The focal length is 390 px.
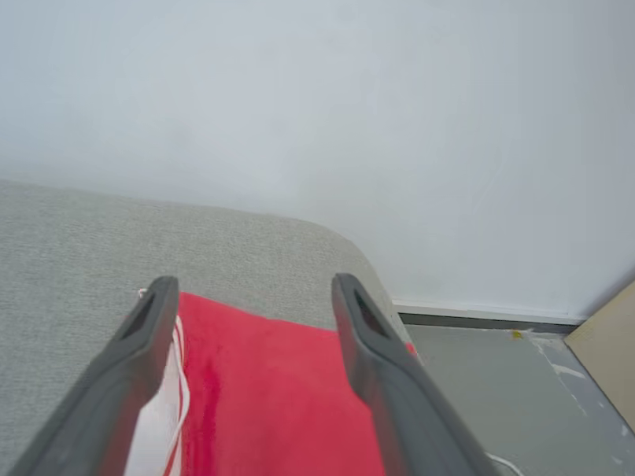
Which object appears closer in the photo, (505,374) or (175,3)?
(175,3)

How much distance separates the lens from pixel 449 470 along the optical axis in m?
0.061

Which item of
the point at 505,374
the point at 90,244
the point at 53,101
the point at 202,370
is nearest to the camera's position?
the point at 202,370

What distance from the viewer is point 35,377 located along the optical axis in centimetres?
18.8

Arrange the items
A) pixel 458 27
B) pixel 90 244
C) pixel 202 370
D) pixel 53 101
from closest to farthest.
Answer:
pixel 202 370 → pixel 90 244 → pixel 53 101 → pixel 458 27

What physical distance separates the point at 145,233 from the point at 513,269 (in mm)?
713

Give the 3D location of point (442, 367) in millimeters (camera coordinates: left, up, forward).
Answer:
(-254, -266, 804)

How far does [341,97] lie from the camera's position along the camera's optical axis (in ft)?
1.677

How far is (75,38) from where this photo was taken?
39.9cm

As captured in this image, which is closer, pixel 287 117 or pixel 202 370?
pixel 202 370

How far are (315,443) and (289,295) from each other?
0.479ft

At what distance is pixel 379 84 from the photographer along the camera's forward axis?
51.3 cm

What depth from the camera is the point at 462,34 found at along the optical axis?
1.640 feet

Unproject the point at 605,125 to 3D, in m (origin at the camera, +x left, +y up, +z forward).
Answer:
(-0.421, 0.164, 0.630)

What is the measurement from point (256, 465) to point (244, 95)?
422mm

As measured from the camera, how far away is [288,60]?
47.1cm

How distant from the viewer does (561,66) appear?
0.555 meters

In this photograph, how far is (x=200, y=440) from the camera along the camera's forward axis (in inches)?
6.72

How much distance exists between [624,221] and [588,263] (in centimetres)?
10.5

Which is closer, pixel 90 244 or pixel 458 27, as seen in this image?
pixel 90 244

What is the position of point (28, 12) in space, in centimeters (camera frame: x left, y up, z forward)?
(29.4, 23.3, 37.5)

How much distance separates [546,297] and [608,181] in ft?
0.935

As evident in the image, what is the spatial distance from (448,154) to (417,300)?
313mm
